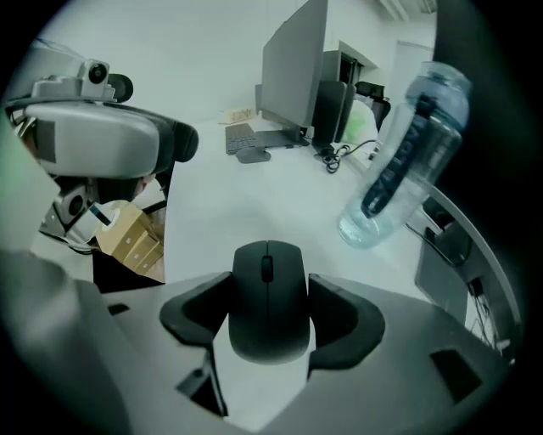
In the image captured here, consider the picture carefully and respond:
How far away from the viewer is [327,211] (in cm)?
24.2

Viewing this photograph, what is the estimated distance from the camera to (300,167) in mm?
352

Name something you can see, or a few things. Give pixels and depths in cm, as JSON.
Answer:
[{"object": "mouse", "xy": [268, 300], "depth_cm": 9.3}]

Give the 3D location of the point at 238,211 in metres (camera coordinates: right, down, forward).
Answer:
(-0.062, -0.004, 0.241)

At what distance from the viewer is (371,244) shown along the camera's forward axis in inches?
6.69

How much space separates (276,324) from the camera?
82 mm

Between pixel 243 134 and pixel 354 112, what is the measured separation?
52.7 cm

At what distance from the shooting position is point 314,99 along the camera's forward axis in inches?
8.45

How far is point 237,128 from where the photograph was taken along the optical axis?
1.931 feet

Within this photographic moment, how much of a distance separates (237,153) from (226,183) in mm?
130

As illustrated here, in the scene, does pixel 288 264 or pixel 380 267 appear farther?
pixel 380 267

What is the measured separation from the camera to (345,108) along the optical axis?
34.4cm

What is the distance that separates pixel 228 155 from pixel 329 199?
1.154ft

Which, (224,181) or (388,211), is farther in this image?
(224,181)

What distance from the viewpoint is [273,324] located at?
0.08 m

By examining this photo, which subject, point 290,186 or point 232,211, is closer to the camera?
point 232,211

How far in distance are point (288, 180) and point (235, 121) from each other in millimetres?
769

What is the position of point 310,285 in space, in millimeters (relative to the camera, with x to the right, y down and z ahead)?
(34, 60, 98)
